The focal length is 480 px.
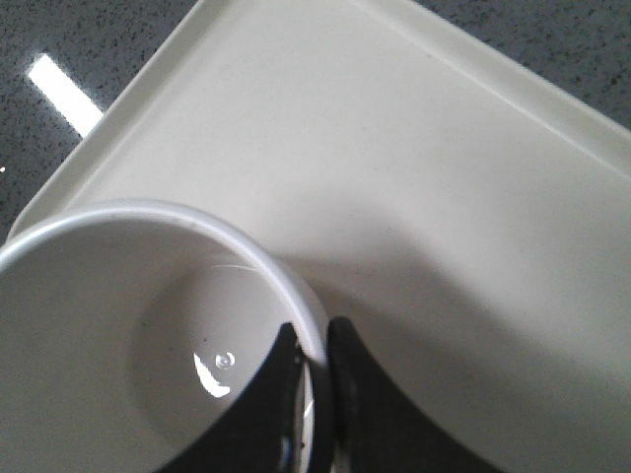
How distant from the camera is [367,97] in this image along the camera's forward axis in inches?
8.23

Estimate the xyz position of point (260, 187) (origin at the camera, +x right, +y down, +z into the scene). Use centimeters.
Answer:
(-2.3, -1.7, 21.7)

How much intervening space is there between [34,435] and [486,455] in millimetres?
142

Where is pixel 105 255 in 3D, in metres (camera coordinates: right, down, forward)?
(-0.057, 0.008, 0.133)

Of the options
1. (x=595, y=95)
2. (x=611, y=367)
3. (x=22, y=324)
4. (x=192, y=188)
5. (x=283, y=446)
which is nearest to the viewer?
(x=283, y=446)

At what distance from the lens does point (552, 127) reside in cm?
18.1

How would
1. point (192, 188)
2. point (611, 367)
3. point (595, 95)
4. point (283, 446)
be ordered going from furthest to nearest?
point (192, 188), point (595, 95), point (611, 367), point (283, 446)

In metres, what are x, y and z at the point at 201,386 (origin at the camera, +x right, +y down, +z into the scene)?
(-0.039, 0.056, 0.170)

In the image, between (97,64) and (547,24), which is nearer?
(547,24)

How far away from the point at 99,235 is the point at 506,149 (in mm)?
146

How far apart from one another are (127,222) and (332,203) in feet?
0.34

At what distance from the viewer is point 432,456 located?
0.06m

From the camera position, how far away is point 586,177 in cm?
17.5

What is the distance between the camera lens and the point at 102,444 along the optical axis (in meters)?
0.15

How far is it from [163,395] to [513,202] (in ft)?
0.47

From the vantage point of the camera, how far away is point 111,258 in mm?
137

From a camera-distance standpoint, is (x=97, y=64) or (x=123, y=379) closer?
(x=123, y=379)

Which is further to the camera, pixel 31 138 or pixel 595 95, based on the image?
pixel 31 138

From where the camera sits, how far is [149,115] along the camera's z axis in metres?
0.24

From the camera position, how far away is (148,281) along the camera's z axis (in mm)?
160

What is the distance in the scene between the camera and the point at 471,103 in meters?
0.19

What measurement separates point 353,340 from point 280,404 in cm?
2.7

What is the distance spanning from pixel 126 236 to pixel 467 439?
0.13 metres
